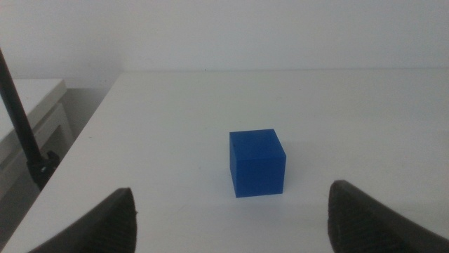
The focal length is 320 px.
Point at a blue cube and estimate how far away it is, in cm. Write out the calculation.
Location: (257, 162)
Opposite edges: (255, 130), (260, 196)
Size in pixels = √((260 - 255)² + (196 - 130)²) = 66 px
Actual size ≈ 7.0 cm
Depth = focal length · actual size / size in pixels = 320 · 7.0 / 66 = 33.9 cm
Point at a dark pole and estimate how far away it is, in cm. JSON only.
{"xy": [21, 119], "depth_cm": 43.8}
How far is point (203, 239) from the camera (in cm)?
29.3
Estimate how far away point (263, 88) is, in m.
0.574
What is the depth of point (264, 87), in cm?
57.4
